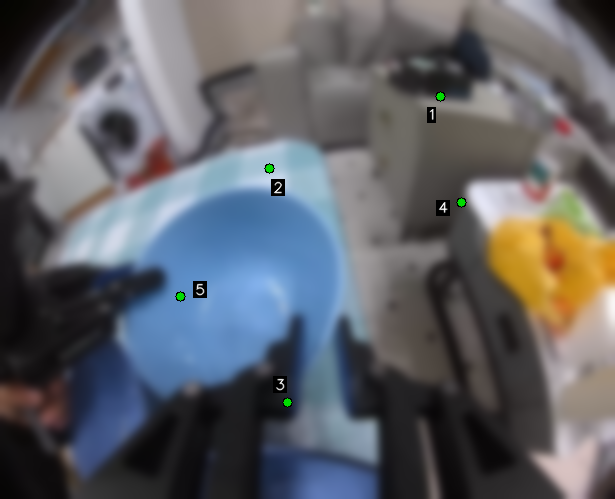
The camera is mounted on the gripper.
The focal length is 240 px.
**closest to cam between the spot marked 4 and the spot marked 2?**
The spot marked 2.

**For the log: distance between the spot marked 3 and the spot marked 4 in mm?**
671 mm.

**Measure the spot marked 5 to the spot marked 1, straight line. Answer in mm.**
586 mm.

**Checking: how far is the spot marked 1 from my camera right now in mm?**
365 mm.

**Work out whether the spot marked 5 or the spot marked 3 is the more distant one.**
The spot marked 5.

